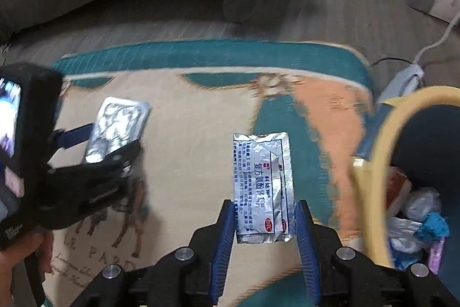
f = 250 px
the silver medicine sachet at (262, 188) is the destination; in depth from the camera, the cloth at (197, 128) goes closer
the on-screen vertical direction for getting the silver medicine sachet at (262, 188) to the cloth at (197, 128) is up
